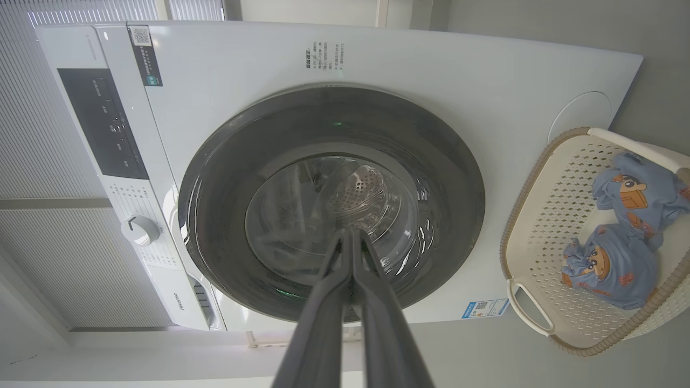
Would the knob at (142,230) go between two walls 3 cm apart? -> No.
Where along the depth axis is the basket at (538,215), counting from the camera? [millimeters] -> 468 mm.
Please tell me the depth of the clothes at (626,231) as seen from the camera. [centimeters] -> 36.8 cm.
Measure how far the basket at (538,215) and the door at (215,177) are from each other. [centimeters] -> 53.7 cm.
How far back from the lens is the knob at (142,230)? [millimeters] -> 432 mm.
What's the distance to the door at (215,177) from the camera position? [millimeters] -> 351 mm.
